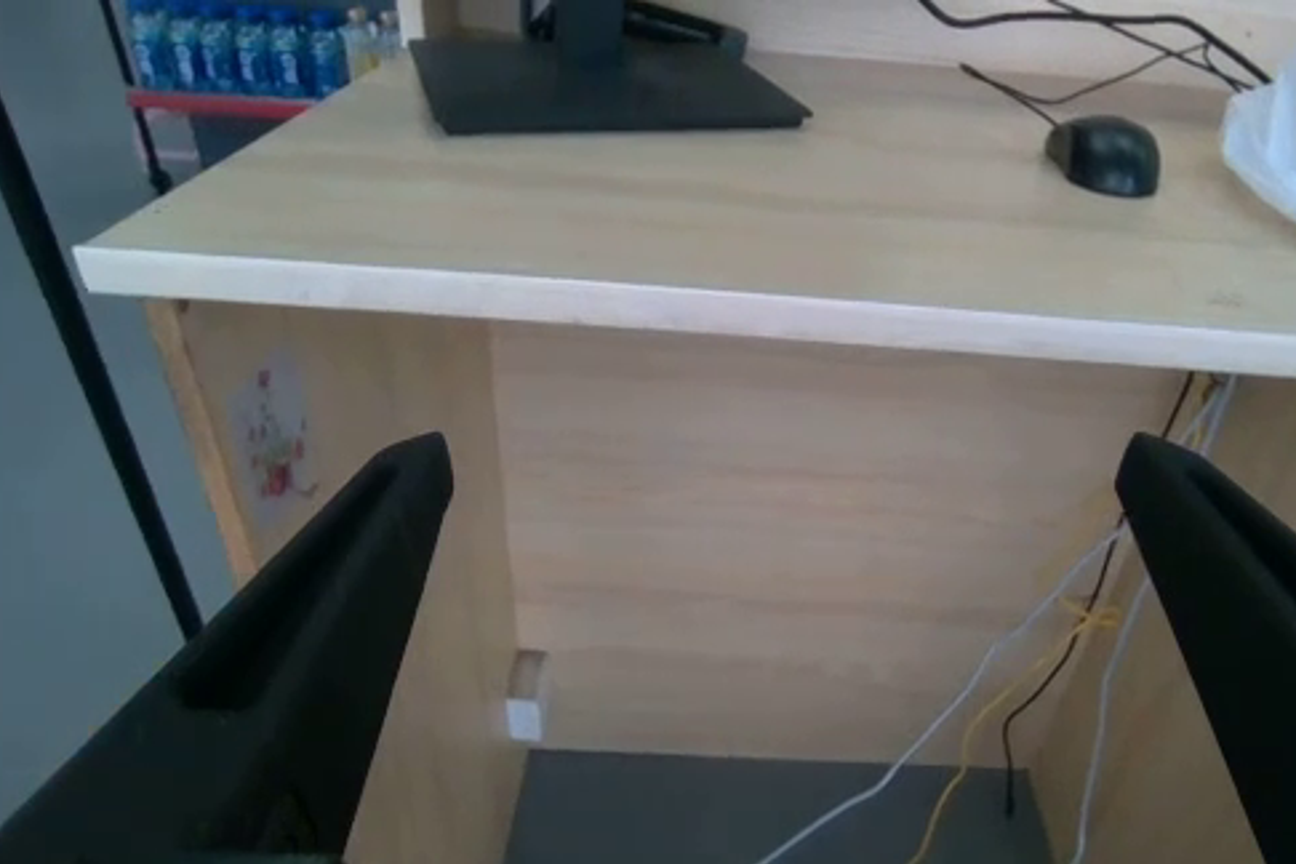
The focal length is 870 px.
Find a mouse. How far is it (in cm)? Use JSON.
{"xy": [1105, 150], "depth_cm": 48.7}
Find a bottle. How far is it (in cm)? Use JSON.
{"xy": [150, 49], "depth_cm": 158.1}
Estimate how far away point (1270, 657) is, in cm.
9.6
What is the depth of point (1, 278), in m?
1.968
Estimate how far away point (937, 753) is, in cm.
124.4
